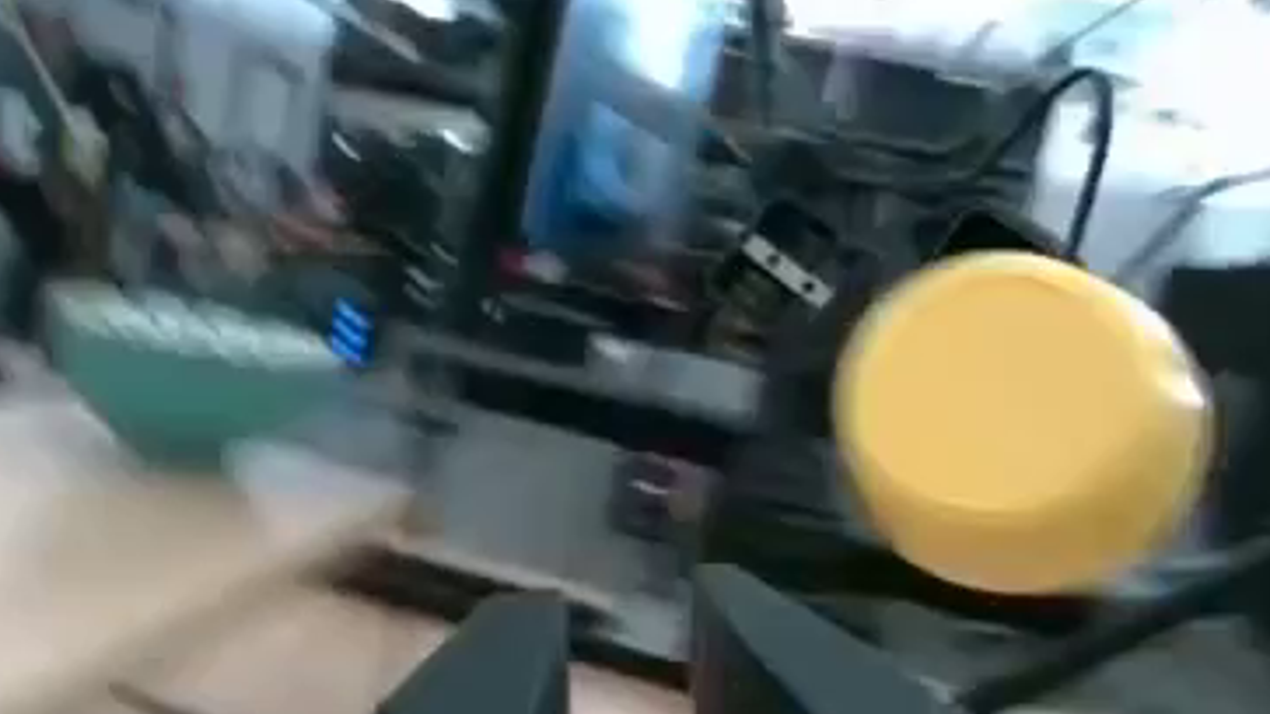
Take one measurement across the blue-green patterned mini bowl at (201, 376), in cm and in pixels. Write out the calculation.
Physical size ≈ 10.9 cm
Opposite edges: (53, 356), (313, 412)
Apparent size = √((313 − 53)² + (412 − 356)²) = 266 px
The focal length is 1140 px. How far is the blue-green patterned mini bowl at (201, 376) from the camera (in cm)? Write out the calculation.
Depth = focal length × physical size / apparent size = 1140 × 10.9 / 266 = 46.7 cm
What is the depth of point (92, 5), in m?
4.054
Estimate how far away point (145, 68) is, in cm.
409.1
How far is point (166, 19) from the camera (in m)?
4.083
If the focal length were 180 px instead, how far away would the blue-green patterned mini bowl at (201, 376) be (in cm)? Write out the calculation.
Depth = focal length × physical size / apparent size = 180 × 10.9 / 266 = 7.4 cm
